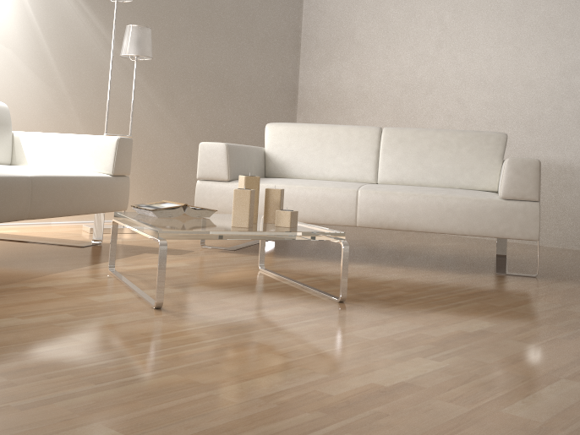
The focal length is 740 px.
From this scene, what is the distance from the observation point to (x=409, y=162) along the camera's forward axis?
14.1ft

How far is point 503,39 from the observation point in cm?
546

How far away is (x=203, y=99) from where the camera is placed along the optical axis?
19.4 ft

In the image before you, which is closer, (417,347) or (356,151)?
(417,347)

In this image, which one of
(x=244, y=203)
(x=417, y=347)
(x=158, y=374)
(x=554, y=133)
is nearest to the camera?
(x=158, y=374)

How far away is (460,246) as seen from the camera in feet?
16.5

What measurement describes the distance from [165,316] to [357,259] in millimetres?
1791

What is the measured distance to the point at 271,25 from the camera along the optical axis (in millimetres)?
6430

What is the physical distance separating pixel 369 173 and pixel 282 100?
2.47 metres

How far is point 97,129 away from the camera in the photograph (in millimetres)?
5199

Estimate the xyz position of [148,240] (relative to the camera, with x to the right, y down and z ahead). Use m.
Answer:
(-0.82, 0.12, 4.39)

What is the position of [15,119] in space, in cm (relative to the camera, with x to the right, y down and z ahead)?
(-175, -62, 473)

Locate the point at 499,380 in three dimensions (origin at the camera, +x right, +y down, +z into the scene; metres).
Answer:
(0.51, 0.39, 1.87)

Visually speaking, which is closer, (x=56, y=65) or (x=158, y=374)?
(x=158, y=374)

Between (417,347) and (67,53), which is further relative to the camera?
(67,53)

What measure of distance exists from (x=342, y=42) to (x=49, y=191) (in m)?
3.76

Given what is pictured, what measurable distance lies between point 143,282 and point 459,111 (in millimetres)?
3512

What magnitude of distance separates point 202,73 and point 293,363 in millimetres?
4289

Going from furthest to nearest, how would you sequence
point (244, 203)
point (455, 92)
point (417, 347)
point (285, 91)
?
point (285, 91) > point (455, 92) > point (244, 203) > point (417, 347)

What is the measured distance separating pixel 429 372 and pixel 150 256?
209cm

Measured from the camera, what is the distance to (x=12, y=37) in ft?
15.2

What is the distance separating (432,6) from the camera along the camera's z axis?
5.84 meters

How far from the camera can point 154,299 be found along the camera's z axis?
8.67 ft
